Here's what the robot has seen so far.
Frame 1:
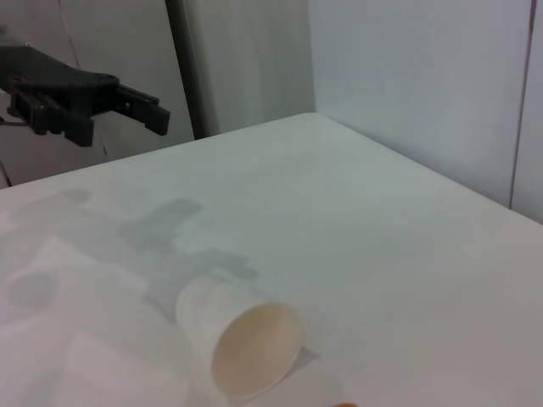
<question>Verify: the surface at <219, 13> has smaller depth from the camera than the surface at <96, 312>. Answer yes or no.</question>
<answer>No</answer>
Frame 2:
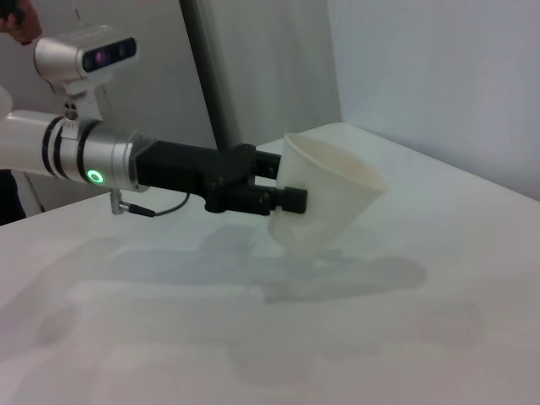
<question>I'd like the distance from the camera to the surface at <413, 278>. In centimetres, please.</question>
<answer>Relative to the camera, the surface at <413, 278> sits at a depth of 46.8 cm.</answer>
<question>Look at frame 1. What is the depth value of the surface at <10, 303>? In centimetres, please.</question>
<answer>The depth of the surface at <10, 303> is 49.1 cm.</answer>
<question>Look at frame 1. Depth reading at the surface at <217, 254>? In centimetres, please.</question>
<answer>The scene depth at the surface at <217, 254> is 53.3 cm.</answer>
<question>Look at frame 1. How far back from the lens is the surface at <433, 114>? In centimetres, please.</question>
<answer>The range from the camera to the surface at <433, 114> is 62.5 cm.</answer>
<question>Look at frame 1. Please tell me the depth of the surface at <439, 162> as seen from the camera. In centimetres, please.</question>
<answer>Along the camera's viewing axis, the surface at <439, 162> is 64.3 cm out.</answer>
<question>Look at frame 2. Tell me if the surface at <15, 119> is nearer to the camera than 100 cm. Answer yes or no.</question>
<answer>Yes</answer>
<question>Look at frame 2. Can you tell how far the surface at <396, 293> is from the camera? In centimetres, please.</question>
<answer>Measured from the camera, the surface at <396, 293> is 45.3 cm away.</answer>
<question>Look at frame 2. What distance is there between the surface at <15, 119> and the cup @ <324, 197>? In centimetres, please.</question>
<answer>Straight-line distance, the surface at <15, 119> to the cup @ <324, 197>: 25.4 cm.</answer>
